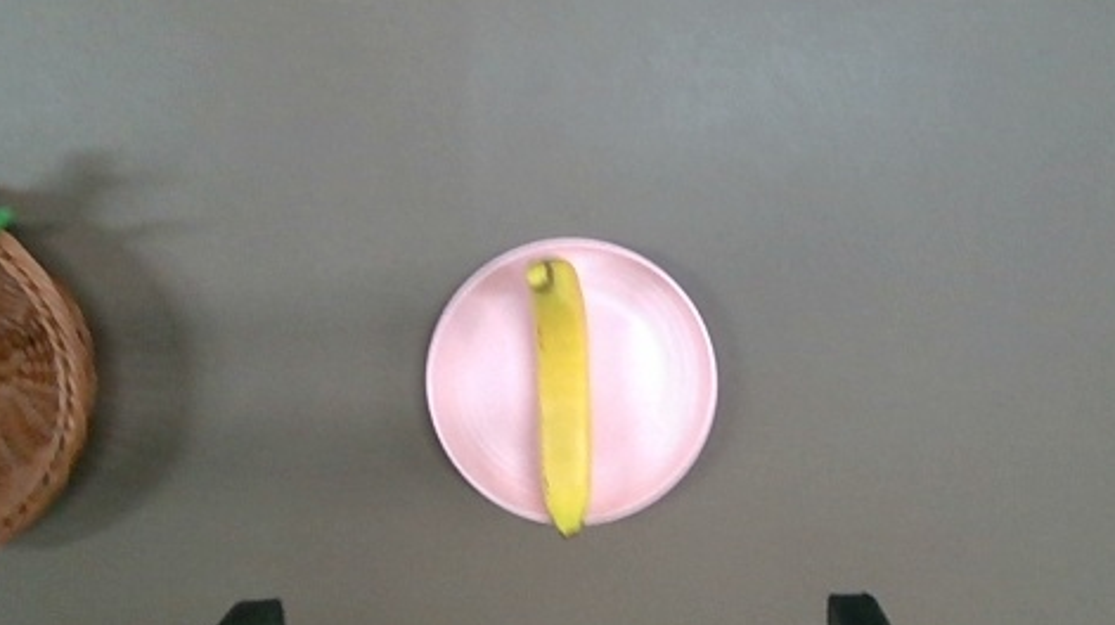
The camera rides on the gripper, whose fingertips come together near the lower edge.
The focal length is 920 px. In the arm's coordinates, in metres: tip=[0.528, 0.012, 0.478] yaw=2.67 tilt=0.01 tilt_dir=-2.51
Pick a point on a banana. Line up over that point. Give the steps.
Banana: pixel (552, 278)
Spot straight below the gripper: (592, 295)
Error right in the image ≈ -0.025 m
Error up in the image ≈ 0.016 m
Image right, in the arm's axes = (cos(yaw), sin(yaw)) = (cos(2.67), sin(2.67)) = (-0.891, 0.454)
Image up, in the arm's axes = (-sin(yaw), cos(yaw)) = (-0.454, -0.891)
Move = error right × image right + error up × image up = -0.025 × (-0.891, 0.454) + 0.016 × (-0.454, -0.891) = (0.015, -0.026) m
New position = tip + move = (0.528, 0.012) + (0.015, -0.026) = (0.543, -0.014) m
Distance to move = √(0.015² + (-0.026)²) = 0.030 m
Lined up to begin with (within 0.02 m)? 0.030 ≥ 0.02, so no
